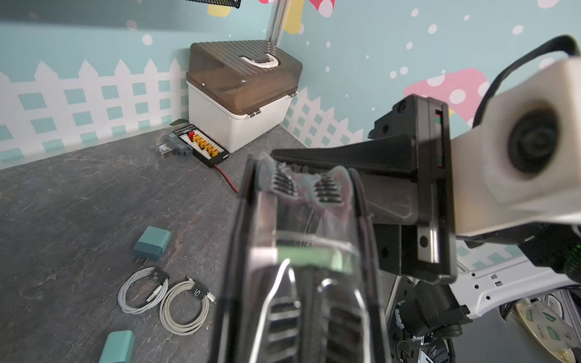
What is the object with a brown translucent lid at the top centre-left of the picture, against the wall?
A white storage box
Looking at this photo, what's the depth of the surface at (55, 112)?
about 443 millimeters
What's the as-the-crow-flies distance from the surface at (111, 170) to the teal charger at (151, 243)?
about 209 millimeters
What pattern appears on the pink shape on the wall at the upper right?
White polka dots
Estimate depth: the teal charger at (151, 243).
about 381 millimeters
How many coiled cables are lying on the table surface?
Two
